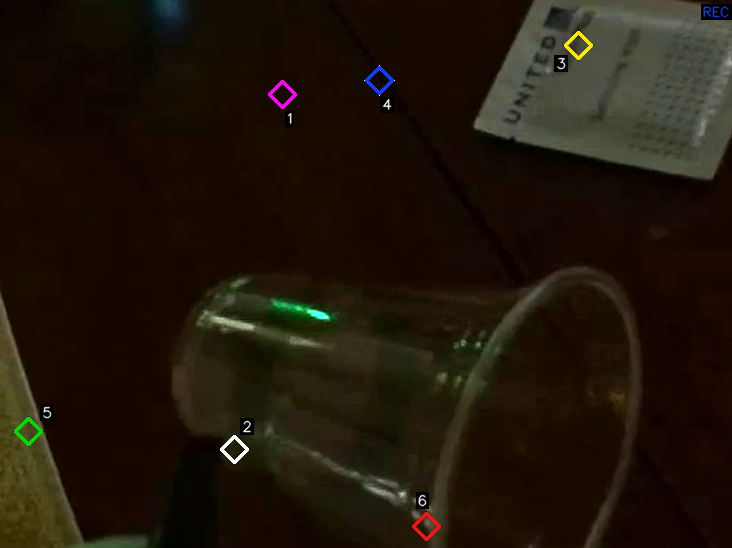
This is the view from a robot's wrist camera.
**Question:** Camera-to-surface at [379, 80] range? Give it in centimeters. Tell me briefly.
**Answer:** It's about 37.1 cm away.

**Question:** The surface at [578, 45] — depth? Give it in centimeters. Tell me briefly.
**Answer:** 34.7 cm, roughly.

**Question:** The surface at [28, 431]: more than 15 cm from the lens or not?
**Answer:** Yes.

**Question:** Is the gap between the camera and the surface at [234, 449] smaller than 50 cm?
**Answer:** Yes.

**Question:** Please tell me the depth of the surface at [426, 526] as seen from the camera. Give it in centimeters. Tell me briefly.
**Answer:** 21.5 cm or so.

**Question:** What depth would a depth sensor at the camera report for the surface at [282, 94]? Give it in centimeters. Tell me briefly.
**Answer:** I'd say 38.4 cm.

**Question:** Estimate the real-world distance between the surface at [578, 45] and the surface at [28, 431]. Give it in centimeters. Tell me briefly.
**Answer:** Roughly 22.8 cm.

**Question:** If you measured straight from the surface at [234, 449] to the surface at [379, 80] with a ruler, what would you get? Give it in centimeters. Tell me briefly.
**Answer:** 15.3 cm or so.

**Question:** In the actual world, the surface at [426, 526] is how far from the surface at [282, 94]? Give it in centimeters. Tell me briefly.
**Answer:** My estimate is 21.2 cm.

